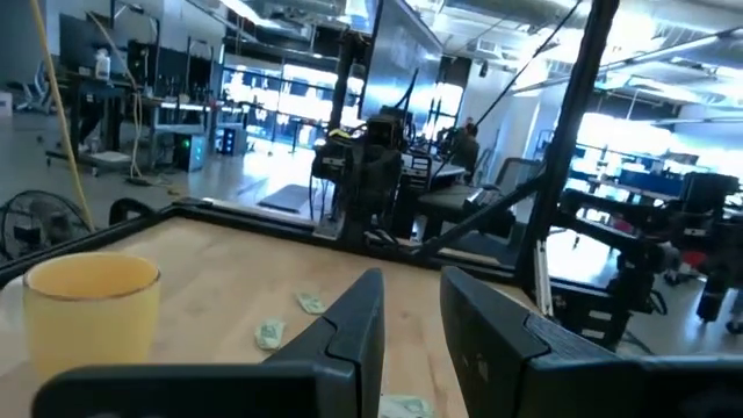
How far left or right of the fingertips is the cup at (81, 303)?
Roughly 21.2 cm left for the cup at (81, 303).

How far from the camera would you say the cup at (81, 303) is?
Looks like 25.6 cm.

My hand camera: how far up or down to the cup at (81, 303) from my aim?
9.1 cm down in the tool frame.

